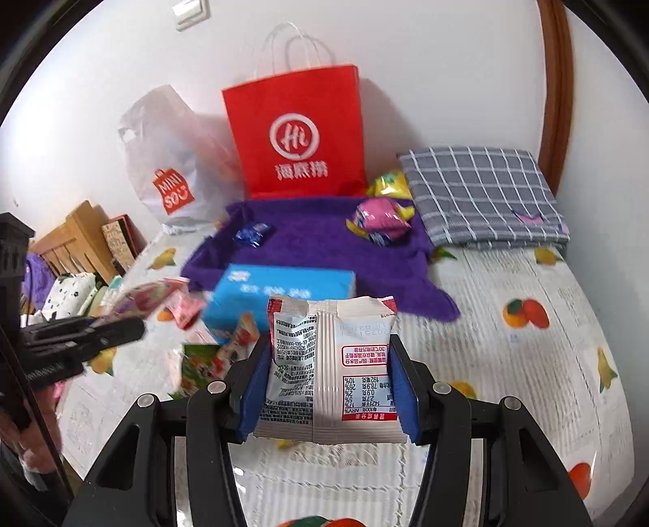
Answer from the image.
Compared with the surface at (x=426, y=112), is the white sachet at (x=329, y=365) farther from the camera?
No
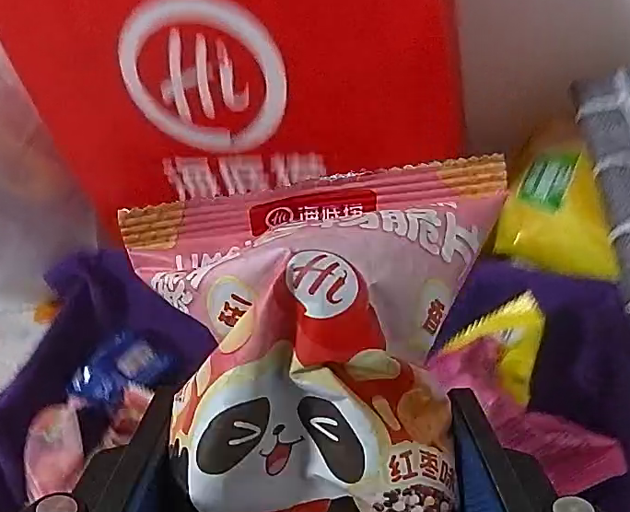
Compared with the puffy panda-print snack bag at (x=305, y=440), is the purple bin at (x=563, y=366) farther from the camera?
Yes
